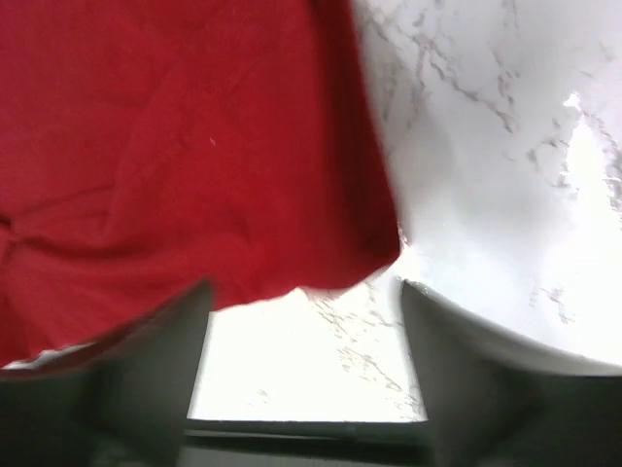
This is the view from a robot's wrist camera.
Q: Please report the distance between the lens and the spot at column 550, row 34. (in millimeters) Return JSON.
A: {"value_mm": 137}
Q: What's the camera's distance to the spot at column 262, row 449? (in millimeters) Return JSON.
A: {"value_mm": 327}
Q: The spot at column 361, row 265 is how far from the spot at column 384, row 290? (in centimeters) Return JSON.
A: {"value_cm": 1.9}
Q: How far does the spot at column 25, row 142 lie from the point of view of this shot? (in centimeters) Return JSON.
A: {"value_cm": 31.0}
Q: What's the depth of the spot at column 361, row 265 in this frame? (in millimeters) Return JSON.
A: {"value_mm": 208}
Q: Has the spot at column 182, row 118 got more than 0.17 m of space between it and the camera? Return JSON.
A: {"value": true}
